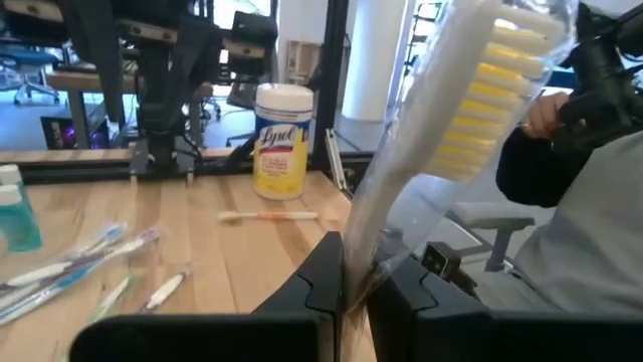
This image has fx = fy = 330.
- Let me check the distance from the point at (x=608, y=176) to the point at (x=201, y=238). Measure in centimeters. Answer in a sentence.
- A string stretched from the point at (x=608, y=176) to the point at (x=201, y=238) would measure 77.4 cm.
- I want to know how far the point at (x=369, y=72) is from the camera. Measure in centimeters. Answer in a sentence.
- Along the camera's viewing axis, the point at (x=369, y=72) is 445.1 cm out.
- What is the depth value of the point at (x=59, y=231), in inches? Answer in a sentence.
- The z-distance from the camera to the point at (x=59, y=231) is 19.0 in.
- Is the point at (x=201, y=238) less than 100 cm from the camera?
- yes
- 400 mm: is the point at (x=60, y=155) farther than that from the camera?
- yes
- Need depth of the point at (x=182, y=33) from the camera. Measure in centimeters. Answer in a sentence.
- In camera coordinates, the point at (x=182, y=33) has a depth of 22.3 cm.
